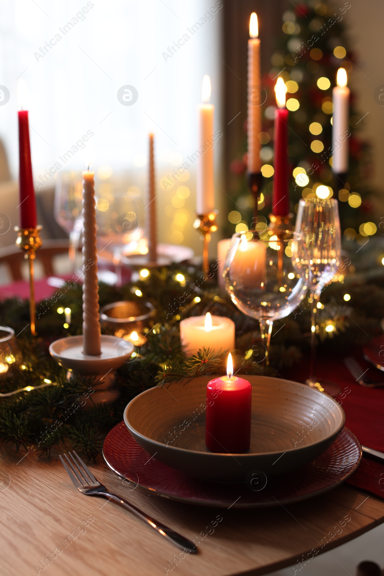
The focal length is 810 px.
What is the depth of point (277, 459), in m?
0.788
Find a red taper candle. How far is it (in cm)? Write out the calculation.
Pixel: (26, 169)
Endpoints: (21, 79), (28, 227)
Size in the image = √((28 - 21)² + (227 - 79)²) = 148 px
True size ≈ 20.0 cm
Distance from the camera = focal length · true size / size in the image = 810 · 20.0 / 148 = 109.5 cm
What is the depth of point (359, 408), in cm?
101.0
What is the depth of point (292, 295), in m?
0.991
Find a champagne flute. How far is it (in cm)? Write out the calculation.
Pixel: (318, 262)
Endpoints: (318, 198), (320, 390)
Size in the image = √((320 - 318)² + (390 - 198)²) = 192 px
True size ≈ 25.0 cm
Distance from the camera = focal length · true size / size in the image = 810 · 25.0 / 192 = 105.5 cm
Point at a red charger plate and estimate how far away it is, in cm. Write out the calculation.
Pixel: (229, 494)
Endpoints: (107, 463), (346, 477)
Size in the image = √((346 - 107)² + (477 - 463)²) = 239 px
True size ≈ 24.6 cm
Distance from the camera = focal length · true size / size in the image = 810 · 24.6 / 239 = 83.4 cm
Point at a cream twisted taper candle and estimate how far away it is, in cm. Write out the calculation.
Pixel: (91, 272)
Endpoints: (87, 170), (93, 354)
Size in the image = √((93 - 87)² + (354 - 170)²) = 184 px
True size ≈ 21.7 cm
Distance from the camera = focal length · true size / size in the image = 810 · 21.7 / 184 = 95.5 cm
